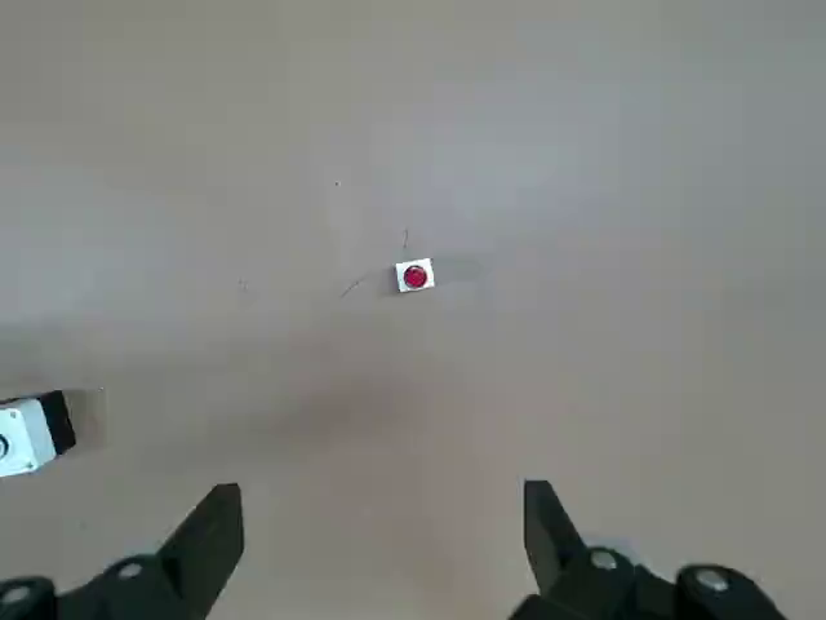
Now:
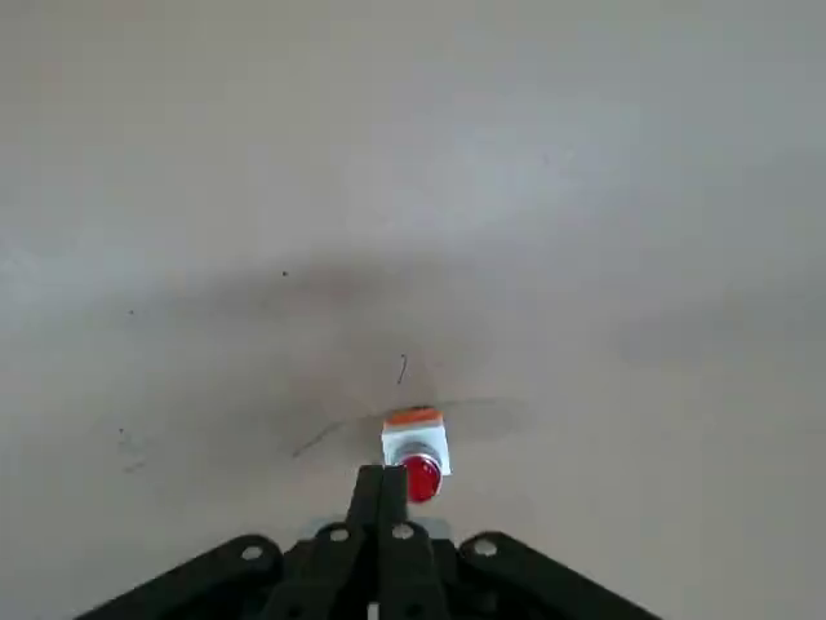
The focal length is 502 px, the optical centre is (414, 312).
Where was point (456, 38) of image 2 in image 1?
[428, 49]
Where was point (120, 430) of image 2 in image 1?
[240, 282]
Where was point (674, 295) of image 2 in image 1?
[559, 191]
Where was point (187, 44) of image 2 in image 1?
[280, 57]
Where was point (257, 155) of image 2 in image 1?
[319, 118]
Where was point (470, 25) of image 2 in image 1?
[436, 42]
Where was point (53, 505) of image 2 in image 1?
[199, 330]
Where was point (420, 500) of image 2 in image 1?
[416, 285]
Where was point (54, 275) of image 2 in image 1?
[204, 190]
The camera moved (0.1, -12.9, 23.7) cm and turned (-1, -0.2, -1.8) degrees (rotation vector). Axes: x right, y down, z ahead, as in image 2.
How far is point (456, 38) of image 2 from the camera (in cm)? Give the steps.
In image 1: (428, 49)
Lens distortion: small
With the camera's turn undone = (428, 49) rotated by (1, 0.2, 1.8) degrees = (438, 38)
Shift in x = 438 − 456 = -18 px
Pixels from centre = 438 − 414 = 24 px
Depth = (focal length × move right − pixels from centre × move ahead) ÷ shift = (502 × 0.1 − 24 × 23.7) ÷ (-18) = (50.2 − 568.8) ÷ (-18) = -518.6 ÷ (-18) = 28.8 cm
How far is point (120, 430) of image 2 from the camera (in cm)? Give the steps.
In image 1: (240, 282)
Lens distortion: small
With the camera's turn undone = (240, 282) rotated by (1, 0.2, 1.8) degrees = (243, 268)
Shift in y = 268 − 430 = -162 px
Pixels from centre = 268 − 312 = -44 px
Depth = (focal length × move down − pixels from centre × move ahead) ÷ shift = (502 × (-12.9) − (-44) × 23.7) ÷ (-162) = (-6475.8 − (-1042.8)) ÷ (-162) = -5433 ÷ (-162) = 33.5 cm
